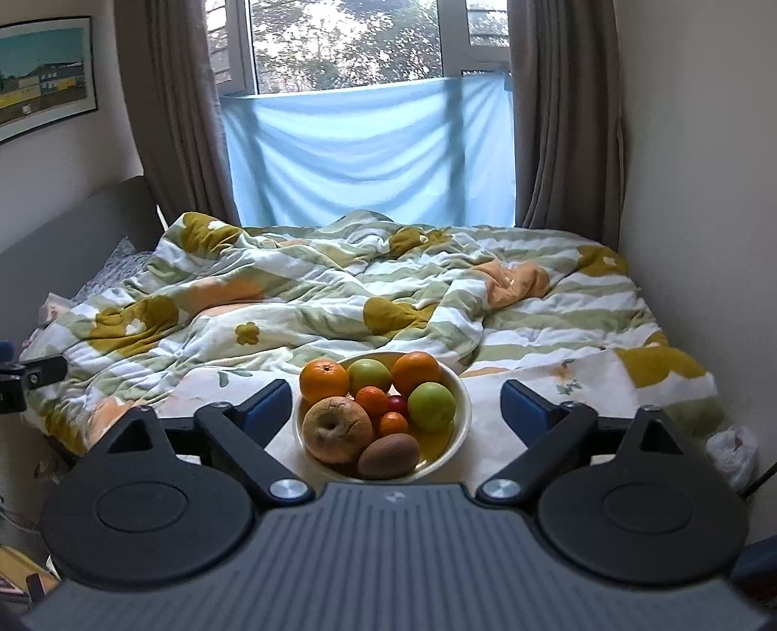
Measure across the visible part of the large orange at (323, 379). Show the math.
Actual size ≈ 5.5 cm
Endpoints: (300, 386), (347, 373)
Apparent size = √((347 - 300)² + (386 - 373)²) = 49 px
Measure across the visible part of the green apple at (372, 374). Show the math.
Actual size ≈ 4.8 cm
Endpoints: (349, 376), (390, 374)
Apparent size = √((390 - 349)² + (376 - 374)²) = 41 px
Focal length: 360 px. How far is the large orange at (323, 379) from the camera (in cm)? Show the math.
Depth = focal length · actual size / apparent size = 360 · 5.5 / 49 = 40.4 cm
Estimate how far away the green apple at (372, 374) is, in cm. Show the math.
Depth = focal length · actual size / apparent size = 360 · 4.8 / 41 = 42.1 cm
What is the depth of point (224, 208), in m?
1.490
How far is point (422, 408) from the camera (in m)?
0.370
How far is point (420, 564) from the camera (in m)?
0.040
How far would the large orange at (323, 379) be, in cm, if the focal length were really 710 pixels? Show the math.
Depth = focal length · actual size / apparent size = 710 · 5.5 / 49 = 79.7 cm
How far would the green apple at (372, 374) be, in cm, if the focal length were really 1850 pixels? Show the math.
Depth = focal length · actual size / apparent size = 1850 · 4.8 / 41 = 216.6 cm
